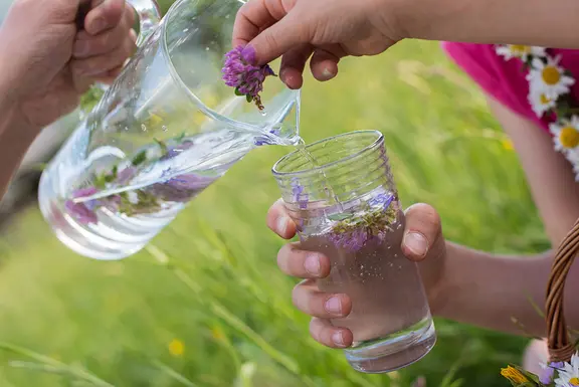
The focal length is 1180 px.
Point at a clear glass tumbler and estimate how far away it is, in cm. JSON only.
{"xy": [360, 245], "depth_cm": 65.3}
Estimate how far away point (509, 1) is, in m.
0.603
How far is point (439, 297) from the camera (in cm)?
85.2
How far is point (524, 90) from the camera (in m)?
0.922
